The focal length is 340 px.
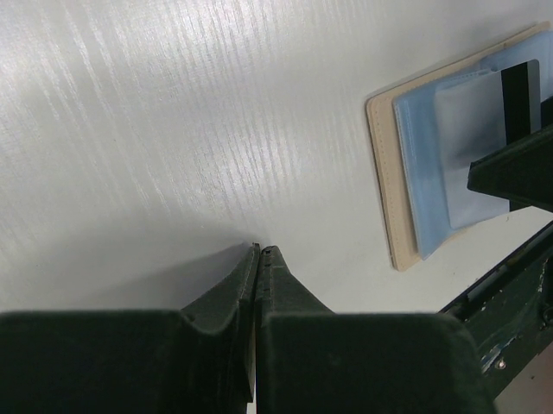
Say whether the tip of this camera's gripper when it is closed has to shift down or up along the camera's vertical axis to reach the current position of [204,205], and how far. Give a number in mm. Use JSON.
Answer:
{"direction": "up", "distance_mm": 21}

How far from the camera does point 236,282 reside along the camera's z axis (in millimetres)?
100

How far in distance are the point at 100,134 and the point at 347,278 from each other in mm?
137

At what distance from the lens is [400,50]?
0.540 feet

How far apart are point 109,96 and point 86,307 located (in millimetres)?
76

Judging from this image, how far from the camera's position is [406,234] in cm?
19.4

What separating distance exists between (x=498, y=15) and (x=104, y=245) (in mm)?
239

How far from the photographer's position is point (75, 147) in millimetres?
109

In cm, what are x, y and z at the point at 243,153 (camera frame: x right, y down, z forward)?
(-1.4, -2.3, 13.8)

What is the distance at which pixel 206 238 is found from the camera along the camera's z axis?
0.456ft

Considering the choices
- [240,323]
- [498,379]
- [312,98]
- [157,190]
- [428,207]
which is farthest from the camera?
[498,379]

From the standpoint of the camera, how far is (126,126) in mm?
114

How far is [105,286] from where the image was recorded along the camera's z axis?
0.124 metres

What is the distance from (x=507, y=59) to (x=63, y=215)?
24.7 centimetres

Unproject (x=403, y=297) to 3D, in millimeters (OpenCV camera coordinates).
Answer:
(80, 56, 216)

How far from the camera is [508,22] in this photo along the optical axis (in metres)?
0.199

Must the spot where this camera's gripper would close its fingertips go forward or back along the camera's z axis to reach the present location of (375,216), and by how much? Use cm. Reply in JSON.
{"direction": "forward", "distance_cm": 3.5}

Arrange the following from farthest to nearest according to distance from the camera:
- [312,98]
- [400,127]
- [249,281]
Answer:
[400,127]
[312,98]
[249,281]

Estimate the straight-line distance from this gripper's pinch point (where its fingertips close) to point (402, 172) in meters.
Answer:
0.087

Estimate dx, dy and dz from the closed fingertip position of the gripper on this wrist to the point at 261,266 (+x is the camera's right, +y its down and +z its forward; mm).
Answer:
(0, 2, -21)

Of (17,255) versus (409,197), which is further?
(409,197)

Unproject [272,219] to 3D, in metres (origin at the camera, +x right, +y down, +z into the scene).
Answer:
(-0.003, 0.004, 0.152)

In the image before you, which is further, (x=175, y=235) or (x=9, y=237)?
(x=175, y=235)

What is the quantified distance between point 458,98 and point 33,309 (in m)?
0.210

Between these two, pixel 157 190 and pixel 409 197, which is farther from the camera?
pixel 409 197

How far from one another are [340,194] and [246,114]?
0.063m

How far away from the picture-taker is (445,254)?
0.745 feet
